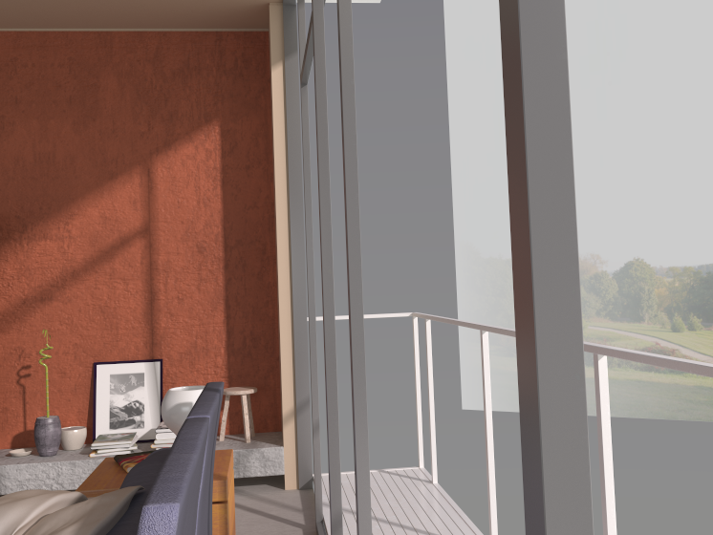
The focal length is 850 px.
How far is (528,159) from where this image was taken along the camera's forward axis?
2.01 ft

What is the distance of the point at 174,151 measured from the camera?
6008 millimetres

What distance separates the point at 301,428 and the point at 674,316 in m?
16.9

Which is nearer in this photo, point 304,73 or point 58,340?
point 304,73

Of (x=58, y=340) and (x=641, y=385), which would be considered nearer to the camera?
(x=58, y=340)

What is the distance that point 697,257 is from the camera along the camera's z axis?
20.1 metres

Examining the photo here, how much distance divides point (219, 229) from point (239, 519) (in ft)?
6.82

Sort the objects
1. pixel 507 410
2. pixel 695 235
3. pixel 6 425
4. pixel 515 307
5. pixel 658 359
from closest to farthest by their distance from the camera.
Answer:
pixel 515 307 < pixel 658 359 < pixel 6 425 < pixel 695 235 < pixel 507 410

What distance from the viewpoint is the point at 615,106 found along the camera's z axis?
21.1 m

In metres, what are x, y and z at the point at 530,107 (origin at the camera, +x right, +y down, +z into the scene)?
(0.13, -0.12, 0.61)

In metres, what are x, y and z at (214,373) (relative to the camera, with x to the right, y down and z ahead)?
(-0.99, 0.74, 6.01)

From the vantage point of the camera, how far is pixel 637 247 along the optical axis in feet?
68.4

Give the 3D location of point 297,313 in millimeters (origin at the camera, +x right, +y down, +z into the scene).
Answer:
(-376, 296, 5475)

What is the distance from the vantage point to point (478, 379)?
23266 mm

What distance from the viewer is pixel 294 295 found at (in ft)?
18.0

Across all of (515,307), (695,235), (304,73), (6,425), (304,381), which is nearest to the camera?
(515,307)

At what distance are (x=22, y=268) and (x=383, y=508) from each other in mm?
3029

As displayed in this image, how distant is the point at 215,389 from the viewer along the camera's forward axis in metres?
2.90

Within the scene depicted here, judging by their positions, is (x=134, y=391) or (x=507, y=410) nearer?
(x=134, y=391)

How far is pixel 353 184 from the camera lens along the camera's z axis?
2.32 meters

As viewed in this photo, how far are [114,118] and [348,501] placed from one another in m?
3.10

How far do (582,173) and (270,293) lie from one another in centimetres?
1700

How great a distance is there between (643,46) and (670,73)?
0.98 m
